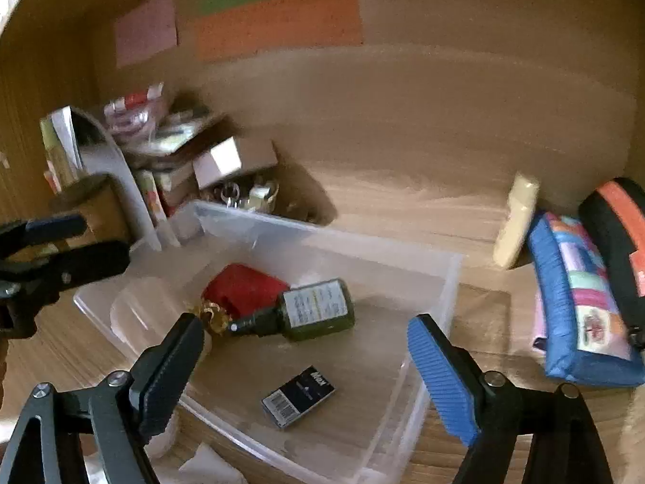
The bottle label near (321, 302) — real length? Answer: 43 mm
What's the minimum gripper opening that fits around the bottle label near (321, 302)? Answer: 27 mm
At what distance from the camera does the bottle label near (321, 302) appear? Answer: 208 mm
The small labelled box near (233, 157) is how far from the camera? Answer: 293 mm
